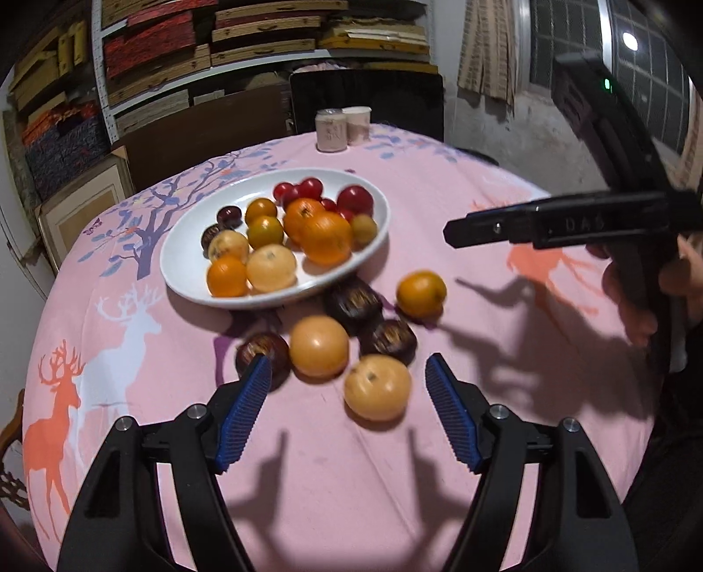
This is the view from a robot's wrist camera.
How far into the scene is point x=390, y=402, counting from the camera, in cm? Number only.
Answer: 14.4
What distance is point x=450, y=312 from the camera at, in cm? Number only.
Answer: 21.8
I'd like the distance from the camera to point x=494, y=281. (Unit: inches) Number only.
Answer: 9.3
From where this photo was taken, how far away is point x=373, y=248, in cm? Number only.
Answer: 22.0
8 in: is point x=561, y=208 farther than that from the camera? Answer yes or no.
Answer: no
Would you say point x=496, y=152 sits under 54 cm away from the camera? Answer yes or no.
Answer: no
